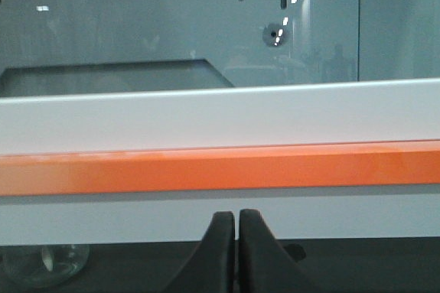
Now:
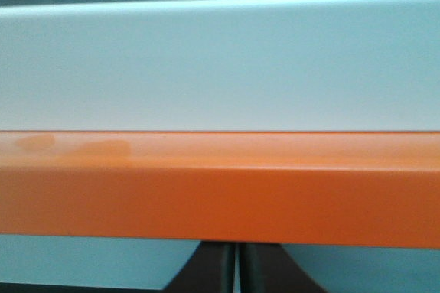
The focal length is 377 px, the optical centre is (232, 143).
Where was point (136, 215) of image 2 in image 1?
[163, 175]
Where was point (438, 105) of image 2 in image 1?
[289, 130]
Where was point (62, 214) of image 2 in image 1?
[131, 177]
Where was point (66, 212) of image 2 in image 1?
[132, 176]
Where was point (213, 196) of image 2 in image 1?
[195, 164]
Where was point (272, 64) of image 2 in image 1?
[220, 115]
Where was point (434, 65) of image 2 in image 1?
[284, 113]
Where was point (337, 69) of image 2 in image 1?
[246, 116]
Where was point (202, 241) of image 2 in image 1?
on the gripper
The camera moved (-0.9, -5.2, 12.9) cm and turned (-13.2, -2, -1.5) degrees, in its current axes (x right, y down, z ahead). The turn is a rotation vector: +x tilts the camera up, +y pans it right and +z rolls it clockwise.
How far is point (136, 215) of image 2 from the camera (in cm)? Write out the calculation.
Match in image 1: (163, 175)
Lens distortion: small
Without the rotation = (163, 175) rotated by (13.2, 2, 1.5) degrees = (176, 86)
Parallax in y = 86 - 215 = -129 px
Pixels from centre = 86 - 143 = -57 px
Depth = (focal length * move down - pixels from centre * move ahead) / parallax = (377 * (-5.2) - (-57) * 12.9) / (-129) = (-1960.4 - (-735.3)) / (-129) = -1225.1 / (-129) = 9.5 cm
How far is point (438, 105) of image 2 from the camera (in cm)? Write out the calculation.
Match in image 1: (289, 130)
Lens distortion: small
Without the rotation = (289, 130) rotated by (13.2, 2, 1.5) degrees = (306, 42)
Parallax in x = 306 - 438 = -132 px
Pixels from centre = 306 - 232 = 74 px
Depth = (focal length * move right - pixels from centre * move ahead) / parallax = (377 * (-0.9) - 74 * 12.9) / (-132) = (-339.3 - 954.6) / (-132) = -1293.9 / (-132) = 9.8 cm
